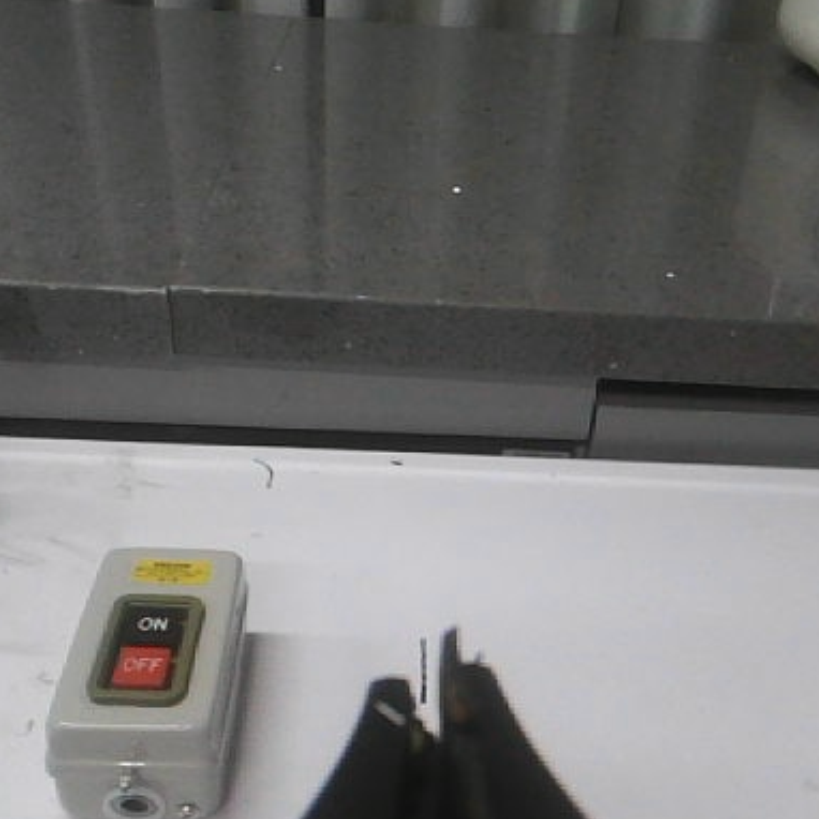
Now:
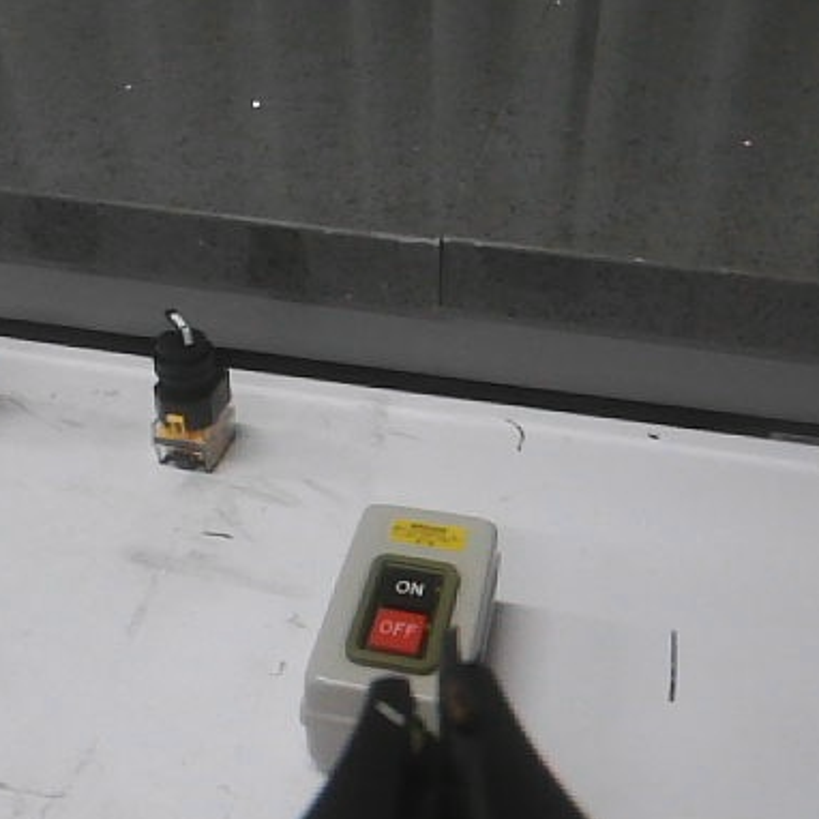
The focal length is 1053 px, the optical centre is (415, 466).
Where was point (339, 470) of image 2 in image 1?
[85, 525]
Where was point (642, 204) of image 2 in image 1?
[362, 247]
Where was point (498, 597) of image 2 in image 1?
[250, 627]
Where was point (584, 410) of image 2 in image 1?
[330, 446]
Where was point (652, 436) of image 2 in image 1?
[395, 462]
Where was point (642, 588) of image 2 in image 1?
[391, 604]
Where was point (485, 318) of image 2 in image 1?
[222, 363]
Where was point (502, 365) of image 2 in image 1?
[246, 408]
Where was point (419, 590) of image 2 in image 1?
[163, 625]
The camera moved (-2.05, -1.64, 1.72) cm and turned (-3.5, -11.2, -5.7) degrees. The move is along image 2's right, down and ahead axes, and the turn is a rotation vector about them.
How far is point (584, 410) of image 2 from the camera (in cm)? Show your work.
Match in image 1: (330, 446)
Lens distortion: small
With the camera's turn undone = (330, 446) rotated by (3.5, 11.2, 5.7) degrees = (542, 383)
Parallax in x = 542 - 584 = -42 px
Pixels from centre = 542 - 415 = 127 px
Depth = (focal length * move right - pixels from centre * move ahead) / parallax = (1053 * (-2.05) - 127 * 1.72) / (-42) = (-2158.65 - 218.44) / (-42) = -2377.09 / (-42) = 56.6 cm
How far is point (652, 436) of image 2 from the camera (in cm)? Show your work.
Match in image 1: (395, 462)
Lens distortion: small
With the camera's turn undone = (395, 462) rotated by (3.5, 11.2, 5.7) degrees = (606, 405)
Parallax in x = 606 - 652 = -46 px
Pixels from centre = 606 - 415 = 191 px
Depth = (focal length * move right - pixels from centre * move ahead) / parallax = (1053 * (-2.05) - 191 * 1.72) / (-46) = (-2158.65 - 328.52) / (-46) = -2487.17 / (-46) = 54.1 cm
